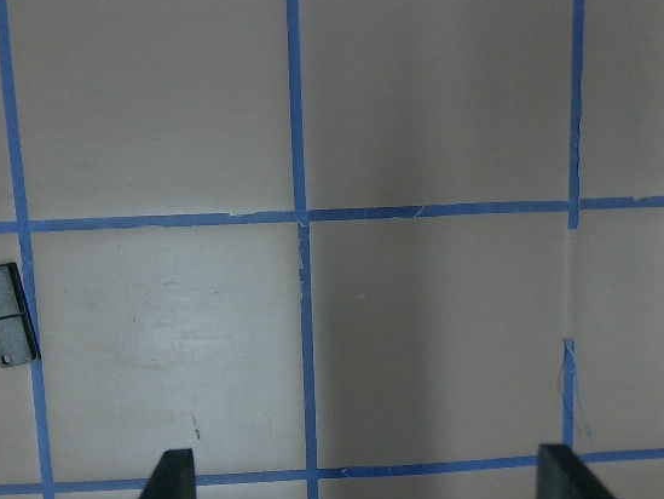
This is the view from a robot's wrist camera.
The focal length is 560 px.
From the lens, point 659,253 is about fifty-one centimetres away.
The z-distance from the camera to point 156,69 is forty-seven centimetres.
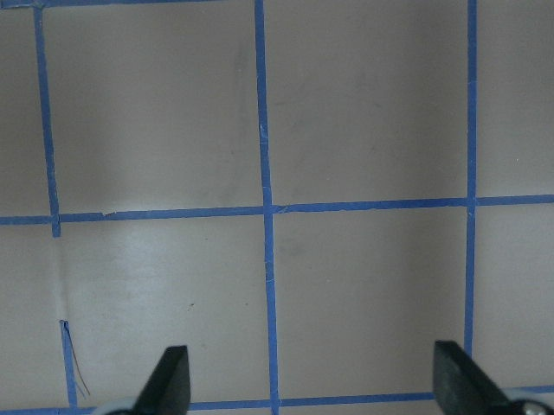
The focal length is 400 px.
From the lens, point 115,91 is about forty-five centimetres away.
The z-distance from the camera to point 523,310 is forty-nine centimetres.
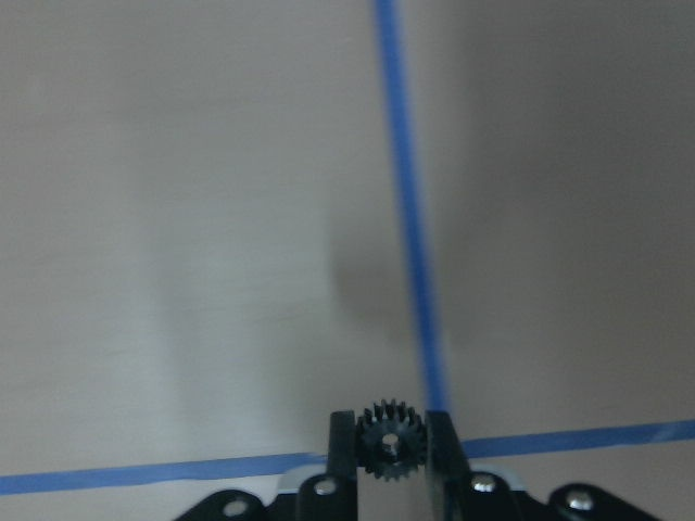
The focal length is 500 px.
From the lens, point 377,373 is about twenty-one centimetres away.
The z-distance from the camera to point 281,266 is twenty-one centimetres.
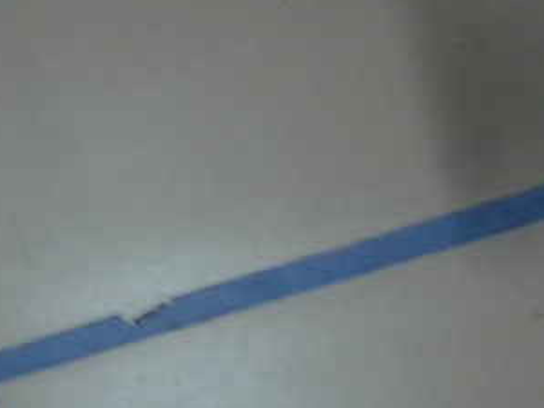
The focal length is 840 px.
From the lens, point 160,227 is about twenty-five centimetres away.
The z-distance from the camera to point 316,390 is twenty-five centimetres.
